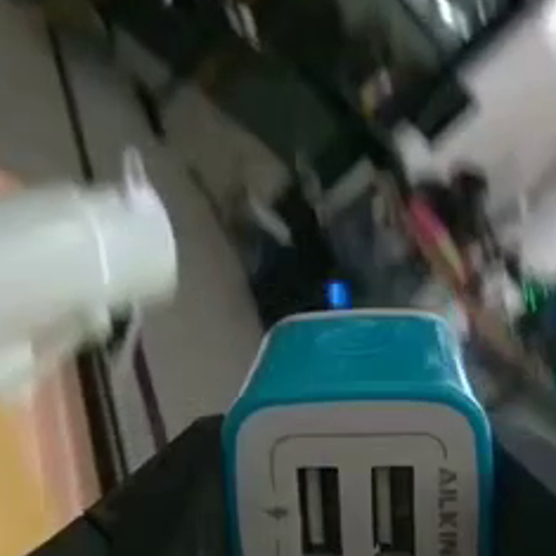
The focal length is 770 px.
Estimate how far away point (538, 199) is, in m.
4.443
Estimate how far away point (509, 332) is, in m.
3.495
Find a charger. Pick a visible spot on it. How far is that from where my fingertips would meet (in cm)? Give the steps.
Where the fingertips would meet: pixel (365, 457), depth ≈ 10.9 cm
Charger: pixel (356, 427), depth ≈ 8.8 cm
Forward = object depth − fingertip depth = 8.8 − 10.9 = -2.1 cm
Right of the fingertips ≈ -0.3 cm
Down from the fingertips ≈ -0.7 cm
Distance = √(forward² + right² + down²) = √((-2.1)² + (-0.3)² + (-0.7)²) = 2.2 cm
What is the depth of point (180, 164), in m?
4.454
